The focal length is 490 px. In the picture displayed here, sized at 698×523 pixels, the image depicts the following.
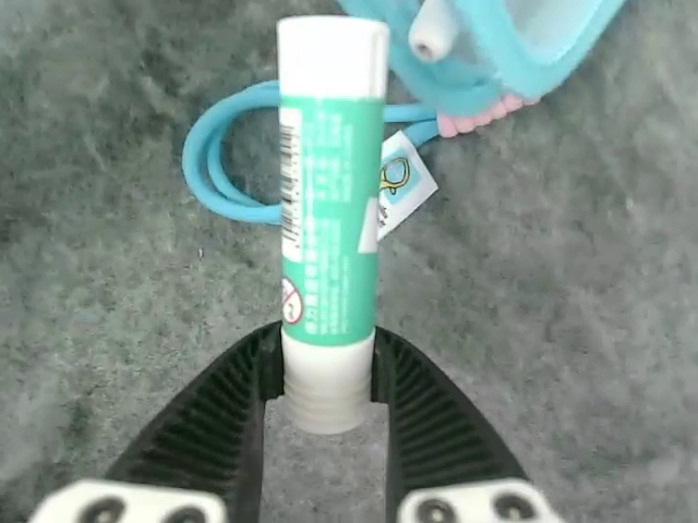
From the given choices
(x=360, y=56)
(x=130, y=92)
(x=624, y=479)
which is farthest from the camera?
(x=624, y=479)

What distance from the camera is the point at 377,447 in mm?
196

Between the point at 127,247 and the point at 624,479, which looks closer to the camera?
the point at 127,247

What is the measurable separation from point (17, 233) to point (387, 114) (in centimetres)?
13.4

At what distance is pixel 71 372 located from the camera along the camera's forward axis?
0.179 metres

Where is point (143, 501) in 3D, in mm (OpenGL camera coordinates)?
(-31, -35, -71)

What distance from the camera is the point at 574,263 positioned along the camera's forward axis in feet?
0.623

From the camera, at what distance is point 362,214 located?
0.098 meters

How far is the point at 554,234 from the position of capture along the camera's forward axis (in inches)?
7.37

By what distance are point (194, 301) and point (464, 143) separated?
113mm

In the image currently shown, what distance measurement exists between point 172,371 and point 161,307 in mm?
24

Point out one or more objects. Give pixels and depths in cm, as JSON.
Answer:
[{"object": "small printed tag", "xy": [401, 180], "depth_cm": 17.5}]

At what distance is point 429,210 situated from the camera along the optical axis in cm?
18.1

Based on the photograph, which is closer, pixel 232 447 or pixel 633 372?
pixel 232 447

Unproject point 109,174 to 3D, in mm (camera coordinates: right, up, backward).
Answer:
(-85, 30, -168)

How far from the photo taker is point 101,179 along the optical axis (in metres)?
0.168

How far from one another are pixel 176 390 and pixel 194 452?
0.109 m

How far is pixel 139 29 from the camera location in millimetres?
161
